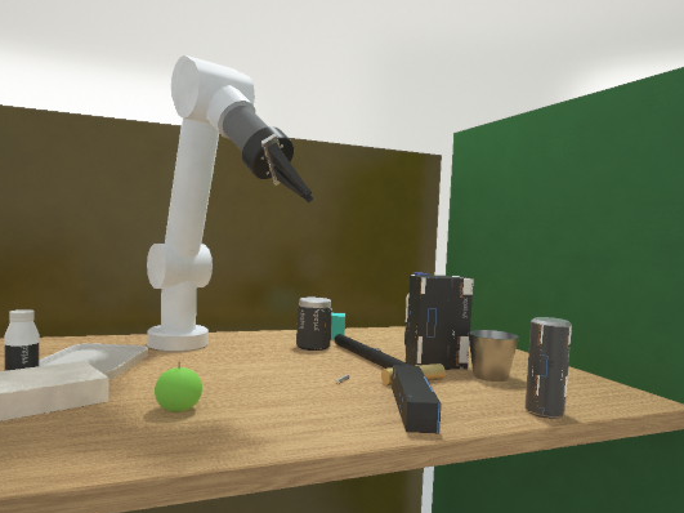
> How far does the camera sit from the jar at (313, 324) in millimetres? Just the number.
1036
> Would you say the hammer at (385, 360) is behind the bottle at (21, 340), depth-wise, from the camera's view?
Yes
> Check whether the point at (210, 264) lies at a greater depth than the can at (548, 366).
Yes
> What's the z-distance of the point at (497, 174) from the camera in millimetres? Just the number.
1228
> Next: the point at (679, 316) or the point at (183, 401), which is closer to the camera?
point at (183, 401)
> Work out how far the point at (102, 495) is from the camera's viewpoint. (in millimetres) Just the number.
470
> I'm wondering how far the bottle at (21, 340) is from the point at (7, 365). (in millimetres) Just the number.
40
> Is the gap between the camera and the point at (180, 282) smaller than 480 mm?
No
